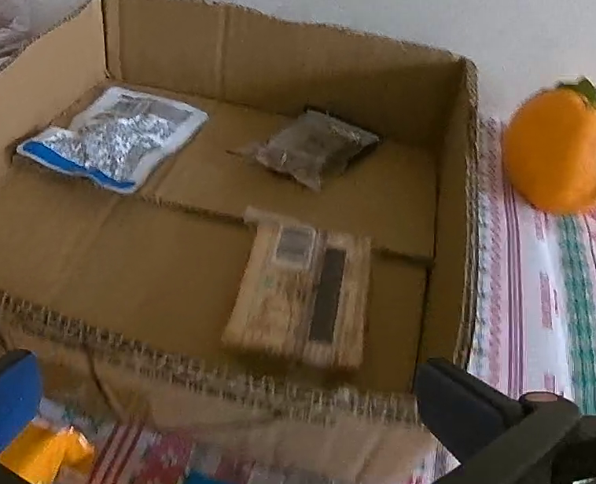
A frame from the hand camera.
Q1. How much further from the lens than the spot at (424, 402) is the spot at (14, 321)?
A1. 0.055m

Q2. I want to know how far the spot at (19, 106) is from the camera.
A2. 0.305m

Q3. Depth reading at the spot at (519, 279)?
A3. 0.319m

Q4. What's the camera's distance to the spot at (359, 458)?
A4. 0.189m

Q5. the depth at the spot at (595, 159)?
A5. 0.323m

Q6. Checking: how far is the spot at (424, 402) from the spot at (176, 477)?
A6. 0.130m

Q7. How far is the spot at (519, 279) to the spot at (595, 159)?
A7. 0.089m

Q8. For the log: distance between the spot at (14, 321) and the spot at (359, 458)?
A8. 0.127m

